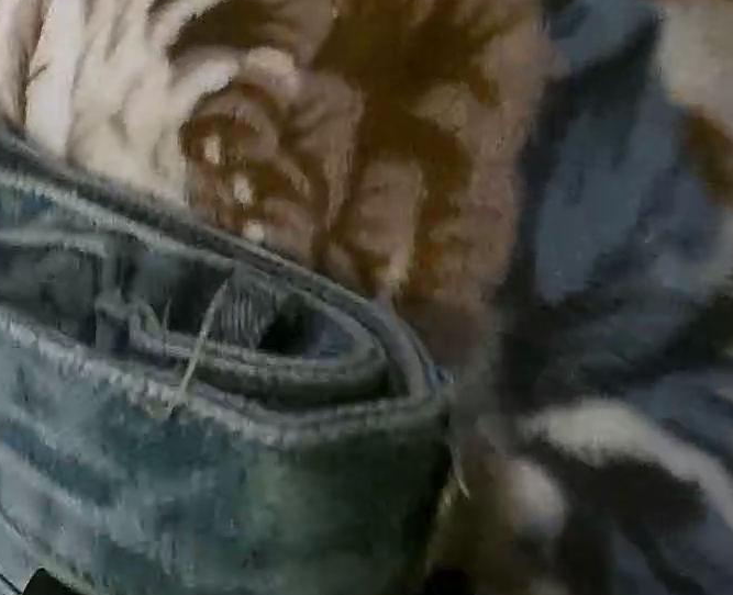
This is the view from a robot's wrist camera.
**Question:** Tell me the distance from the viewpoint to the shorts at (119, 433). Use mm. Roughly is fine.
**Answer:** 90 mm

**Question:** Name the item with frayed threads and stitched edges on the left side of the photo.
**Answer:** a folded denim garment

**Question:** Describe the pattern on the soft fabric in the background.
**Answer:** It has a large floral-looking pattern in cream, brown and blue-grey.

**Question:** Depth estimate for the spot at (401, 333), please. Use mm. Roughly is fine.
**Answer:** 101 mm

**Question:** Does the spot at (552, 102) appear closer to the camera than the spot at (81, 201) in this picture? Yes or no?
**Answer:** yes

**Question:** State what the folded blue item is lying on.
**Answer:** The folded blue denim is lying on a soft, patterned fabric that looks like a blanket.

